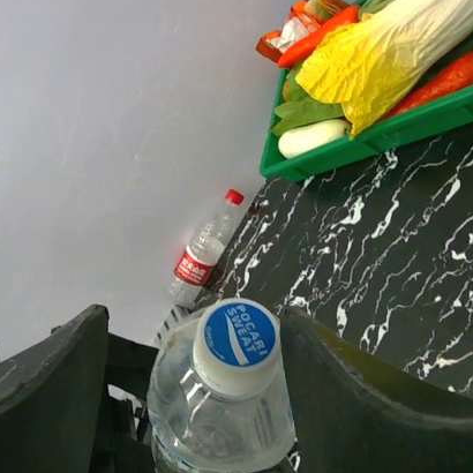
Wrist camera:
1. is the pale blue label @ (239, 329) more right than the gripper fingers
Yes or no?
yes
2. Is the fingertip distance to the bottle @ (218, 398) shorter than 1.8 centimetres? Yes or no?
no
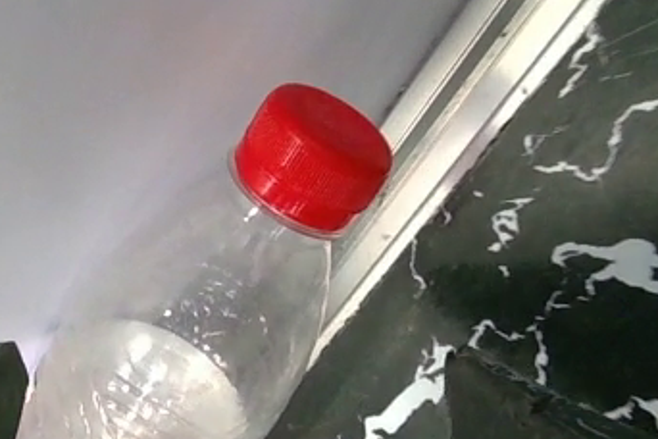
3. is the red cap @ (310, 158) more right than the gripper fingers
Yes or no?
yes
4. Is the fingertip distance to the bottle @ (170, 370) shorter than 6.1 centimetres? Yes or no?
yes
